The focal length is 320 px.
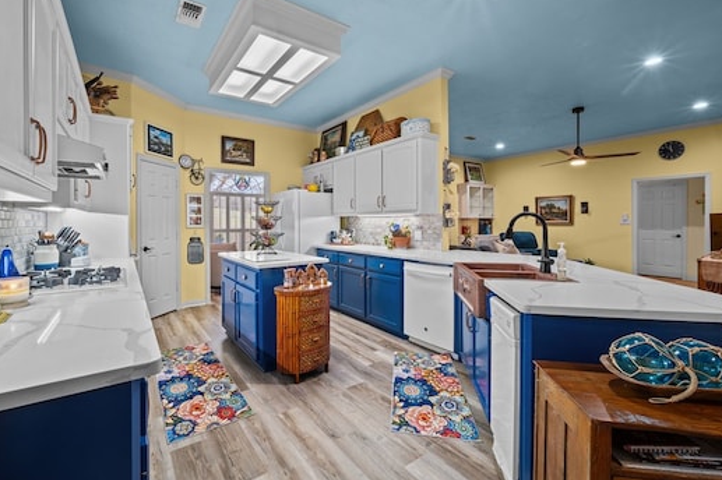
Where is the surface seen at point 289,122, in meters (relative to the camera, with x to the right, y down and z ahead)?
(-1.24, -2.02, 5.21)

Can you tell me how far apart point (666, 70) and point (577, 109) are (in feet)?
4.08

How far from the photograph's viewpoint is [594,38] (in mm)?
2926

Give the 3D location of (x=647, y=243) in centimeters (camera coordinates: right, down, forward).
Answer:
(572, 3, 683)

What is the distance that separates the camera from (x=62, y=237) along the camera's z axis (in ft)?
7.29

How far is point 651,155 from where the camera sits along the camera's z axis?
6.23 meters

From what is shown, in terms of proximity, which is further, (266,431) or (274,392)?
(274,392)

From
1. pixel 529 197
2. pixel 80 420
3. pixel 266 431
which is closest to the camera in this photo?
pixel 80 420

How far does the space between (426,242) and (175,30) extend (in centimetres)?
326

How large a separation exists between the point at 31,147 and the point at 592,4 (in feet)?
11.6

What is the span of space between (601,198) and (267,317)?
740 centimetres

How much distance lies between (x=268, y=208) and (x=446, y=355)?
2104 millimetres

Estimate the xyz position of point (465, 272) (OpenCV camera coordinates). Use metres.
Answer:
(0.71, 0.22, 2.27)

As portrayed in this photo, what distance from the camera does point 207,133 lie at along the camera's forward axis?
4.51 metres

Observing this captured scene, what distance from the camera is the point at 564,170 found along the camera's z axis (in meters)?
7.38

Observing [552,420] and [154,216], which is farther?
[154,216]

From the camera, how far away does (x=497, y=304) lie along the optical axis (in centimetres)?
170

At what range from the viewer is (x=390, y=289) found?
3.48 metres

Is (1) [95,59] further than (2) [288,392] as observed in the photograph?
Yes

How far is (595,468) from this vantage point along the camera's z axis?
99cm

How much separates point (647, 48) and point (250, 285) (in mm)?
4321

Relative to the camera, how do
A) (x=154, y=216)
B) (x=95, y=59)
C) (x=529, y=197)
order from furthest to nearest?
(x=529, y=197), (x=154, y=216), (x=95, y=59)

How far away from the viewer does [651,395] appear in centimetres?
109
